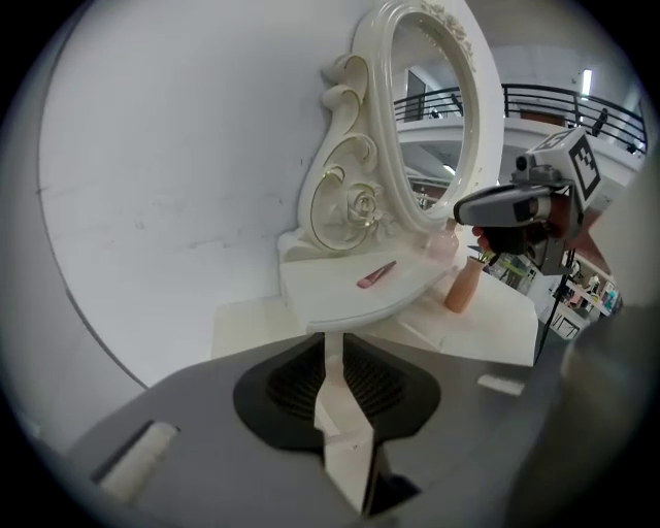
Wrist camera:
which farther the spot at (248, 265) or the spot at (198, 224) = spot at (248, 265)
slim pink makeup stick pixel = (376, 272)
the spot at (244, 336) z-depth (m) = 0.21
